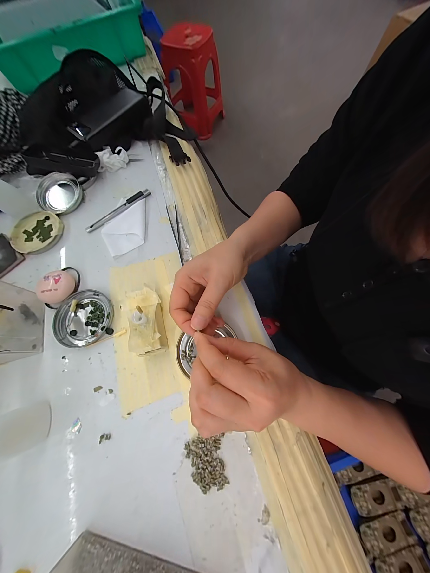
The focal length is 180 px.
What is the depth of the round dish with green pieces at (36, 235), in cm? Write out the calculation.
Edge pixels: (10, 233), (63, 233)
True size across the view ~ 8.9 cm
Apparent size = 63 - 10 = 53 px
Distance = focal length * true size / apparent size = 180 * 8.9 / 53 = 30.2 cm
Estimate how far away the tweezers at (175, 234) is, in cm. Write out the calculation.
Edge pixels: (167, 206), (182, 265)
True size across the view ~ 10.0 cm
Apparent size = sqrt((182 - 167)**2 + (265 - 206)**2) = 61 px
Distance = focal length * true size / apparent size = 180 * 10.0 / 61 = 29.5 cm
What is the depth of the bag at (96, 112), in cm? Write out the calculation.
Edge pixels: (19, 135), (195, 135)
True size across the view ~ 34.1 cm
Apparent size = 195 - 19 = 176 px
Distance = focal length * true size / apparent size = 180 * 34.1 / 176 = 34.9 cm
